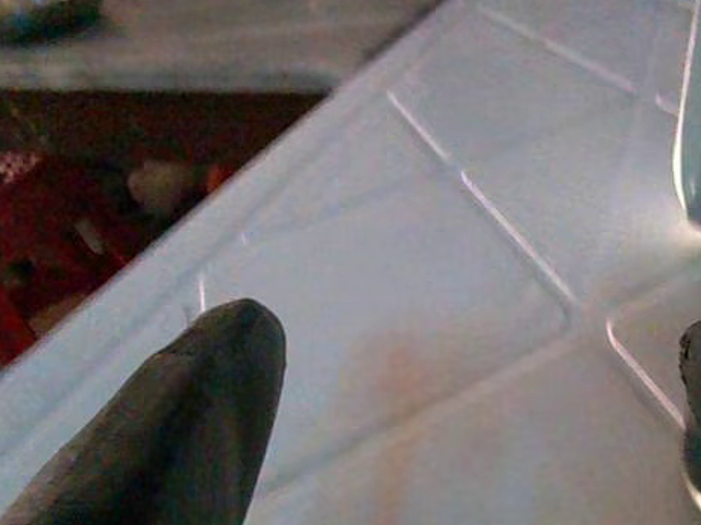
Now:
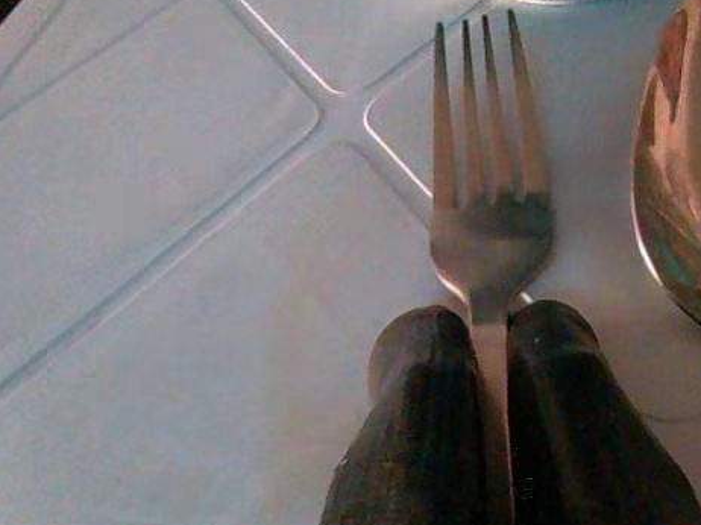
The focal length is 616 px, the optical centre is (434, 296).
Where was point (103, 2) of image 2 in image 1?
[353, 166]
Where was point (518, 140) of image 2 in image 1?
out of view
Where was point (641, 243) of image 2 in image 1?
out of view
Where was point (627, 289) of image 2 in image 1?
out of view
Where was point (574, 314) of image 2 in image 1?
out of view
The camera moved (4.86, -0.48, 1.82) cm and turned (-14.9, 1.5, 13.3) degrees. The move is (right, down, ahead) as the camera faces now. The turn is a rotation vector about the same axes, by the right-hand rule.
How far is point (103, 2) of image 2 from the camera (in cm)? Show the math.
Same point in image 1: (353, 166)
Lens distortion: small
Without the rotation = (353, 166) rotated by (14.9, -1.5, -13.3) degrees = (278, 13)
Disparity in x = 278 − 103 = 175 px
Pixels from centre = 278 − 434 = -156 px
Depth = (focal length × move right − pixels from centre × move ahead) / disparity = (616 × 4.86 − (-156) × 1.82) / 175 = (2993.76 − (-283.92)) / 175 = 3277.68 / 175 = 18.7 cm
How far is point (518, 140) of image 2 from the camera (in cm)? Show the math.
Same point in image 1: out of view, so can't triangulate
Depth by eye ≈ 11.8 cm
